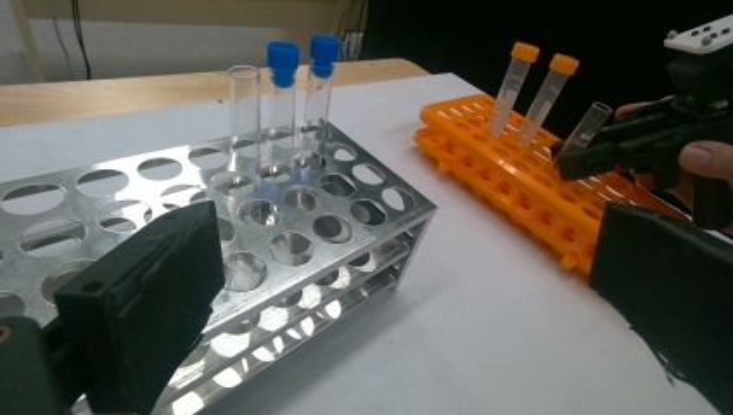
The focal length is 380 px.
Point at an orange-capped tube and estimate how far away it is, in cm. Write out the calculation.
Location: (526, 52)
Endpoints: (494, 137), (527, 44)
Size in pixels = √((527 − 494)² + (137 − 44)²) = 99 px
True size ≈ 8.3 cm
Depth = focal length × true size / size in pixels = 380 × 8.3 / 99 = 31.9 cm
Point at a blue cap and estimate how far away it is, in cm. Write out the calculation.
Location: (284, 51)
Endpoints: (283, 42), (283, 87)
Size in pixels = 87 − 42 = 45 px
True size ≈ 2.1 cm
Depth = focal length × true size / size in pixels = 380 × 2.1 / 45 = 17.7 cm
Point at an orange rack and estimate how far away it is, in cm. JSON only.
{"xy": [554, 206], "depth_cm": 30.0}
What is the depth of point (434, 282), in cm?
26.6
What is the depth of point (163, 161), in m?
0.179
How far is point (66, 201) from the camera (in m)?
0.145
